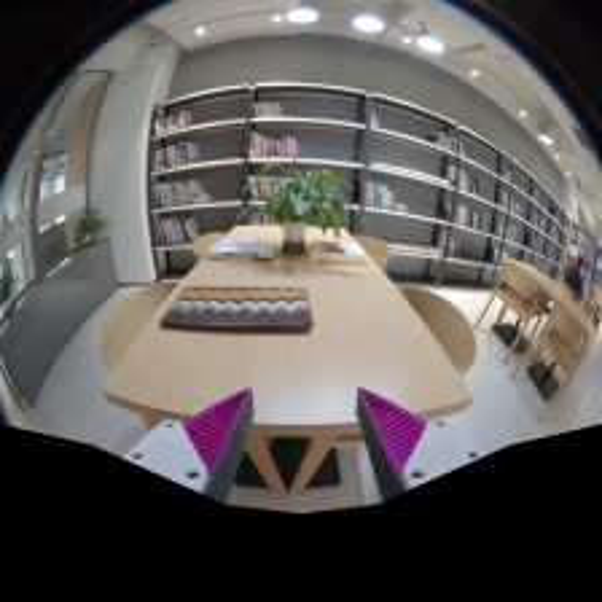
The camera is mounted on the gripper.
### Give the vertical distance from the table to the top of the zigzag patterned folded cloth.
It reaches 0.7 inches.

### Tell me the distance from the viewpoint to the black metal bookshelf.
Depth: 86.9 inches.

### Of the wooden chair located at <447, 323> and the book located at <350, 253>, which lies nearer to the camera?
The wooden chair is closer to the camera.

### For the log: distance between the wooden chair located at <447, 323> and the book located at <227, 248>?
It's about 32.7 inches.

